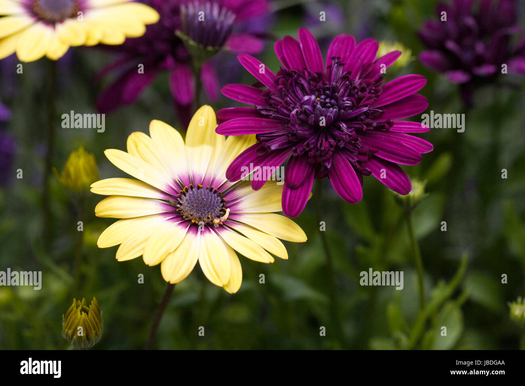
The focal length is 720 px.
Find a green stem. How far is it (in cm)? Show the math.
Location: (48, 160)
Edges: (45, 251), (53, 60)
Apparent size = sqrt((53 - 45)^2 + (251 - 60)^2) = 191 px
Real size ≈ 6.9 cm
Distance from the camera = focal length * real size / apparent size = 720 * 6.9 / 191 = 26.0 cm
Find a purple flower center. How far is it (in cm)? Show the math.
Location: (323, 114)
Edges: (257, 109), (392, 123)
Apparent size = sqrt((392 - 257)^2 + (123 - 109)^2) = 136 px
Real size ≈ 3.8 cm
Distance from the camera = focal length * real size / apparent size = 720 * 3.8 / 136 = 20.1 cm
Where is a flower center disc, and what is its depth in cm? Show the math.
Location: (200, 204)
Edges: (177, 200), (225, 209)
Apparent size = sqrt((225 - 177)^2 + (209 - 200)^2) = 49 px
Real size ≈ 1.4 cm
Distance from the camera = focal length * real size / apparent size = 720 * 1.4 / 49 = 20.6 cm
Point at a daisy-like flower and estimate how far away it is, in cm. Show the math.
Location: (326, 118)
Edges: (218, 115), (427, 127)
Apparent size = sqrt((427 - 218)^2 + (127 - 115)^2) = 209 px
Real size ≈ 5.9 cm
Distance from the camera = focal length * real size / apparent size = 720 * 5.9 / 209 = 20.3 cm
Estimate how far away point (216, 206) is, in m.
0.209
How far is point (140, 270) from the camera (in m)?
0.286
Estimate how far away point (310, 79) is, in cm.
21.0
